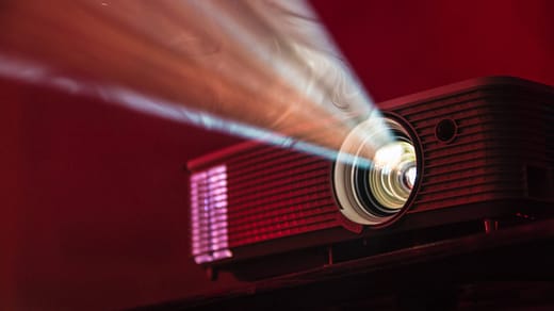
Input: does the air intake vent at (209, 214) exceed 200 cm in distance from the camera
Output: no
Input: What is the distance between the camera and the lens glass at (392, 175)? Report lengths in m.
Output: roughly 0.963 m
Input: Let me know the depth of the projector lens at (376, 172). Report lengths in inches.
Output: roughly 38.0 in
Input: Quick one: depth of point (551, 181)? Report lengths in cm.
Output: roughly 89.1 cm
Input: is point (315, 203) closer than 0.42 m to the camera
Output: no
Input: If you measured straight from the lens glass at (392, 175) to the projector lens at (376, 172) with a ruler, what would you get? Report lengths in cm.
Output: roughly 1.2 cm
